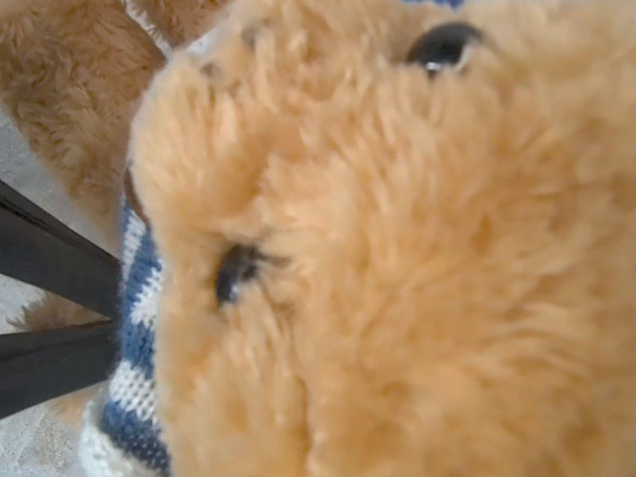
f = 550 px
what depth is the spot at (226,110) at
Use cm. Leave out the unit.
7.6
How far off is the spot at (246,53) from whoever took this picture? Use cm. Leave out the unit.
7.7
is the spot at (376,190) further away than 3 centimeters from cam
Yes.
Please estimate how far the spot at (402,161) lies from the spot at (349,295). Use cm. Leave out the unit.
1.7
